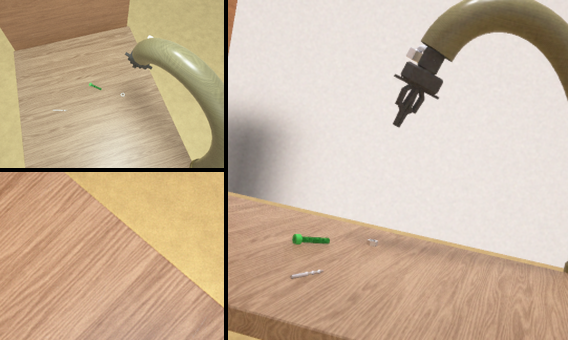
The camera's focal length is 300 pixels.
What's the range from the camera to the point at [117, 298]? about 15 in
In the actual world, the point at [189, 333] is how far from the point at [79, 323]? about 5 in
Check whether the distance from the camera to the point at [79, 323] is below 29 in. yes
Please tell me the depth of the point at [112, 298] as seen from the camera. about 15 in
